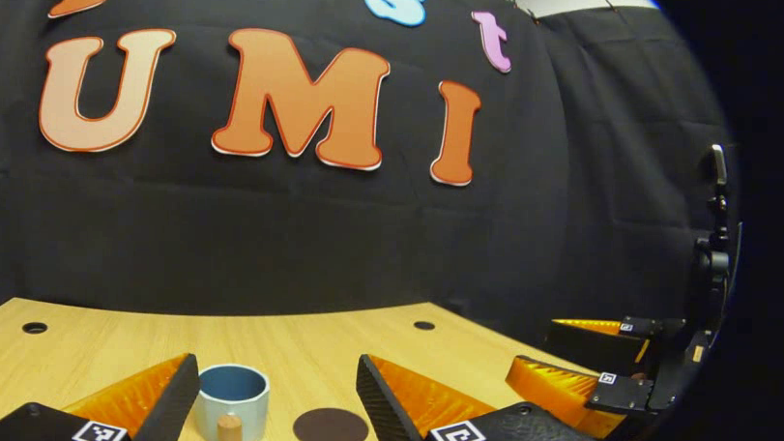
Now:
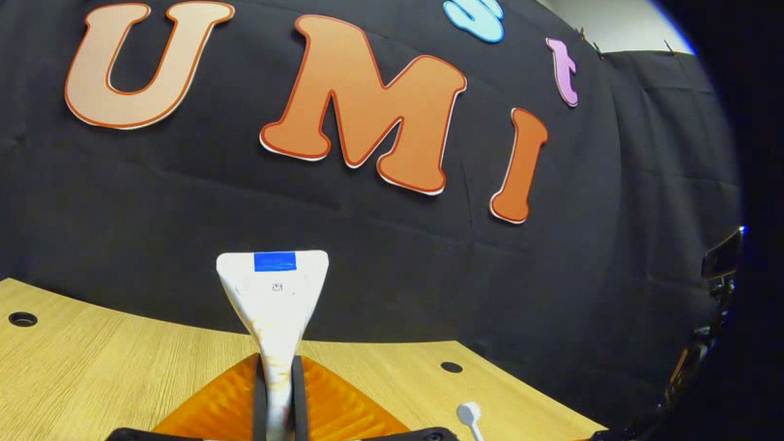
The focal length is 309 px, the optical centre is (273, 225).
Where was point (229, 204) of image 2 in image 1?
[195, 202]
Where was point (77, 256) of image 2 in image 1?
[72, 267]
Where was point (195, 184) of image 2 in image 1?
[164, 189]
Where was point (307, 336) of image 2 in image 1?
[287, 311]
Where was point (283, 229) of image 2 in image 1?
[246, 219]
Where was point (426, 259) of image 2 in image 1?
[380, 228]
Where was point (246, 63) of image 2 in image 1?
[191, 81]
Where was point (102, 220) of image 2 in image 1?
[90, 231]
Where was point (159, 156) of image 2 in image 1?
[130, 169]
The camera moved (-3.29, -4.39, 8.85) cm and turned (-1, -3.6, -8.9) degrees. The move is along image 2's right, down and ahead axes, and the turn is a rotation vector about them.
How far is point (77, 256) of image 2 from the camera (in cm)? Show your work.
Match in image 1: (72, 267)
Lens distortion: too large to triangulate
Depth: about 55.2 cm
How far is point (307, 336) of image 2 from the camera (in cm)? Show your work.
Match in image 1: (287, 311)
Lens distortion: too large to triangulate
Depth: about 63.9 cm
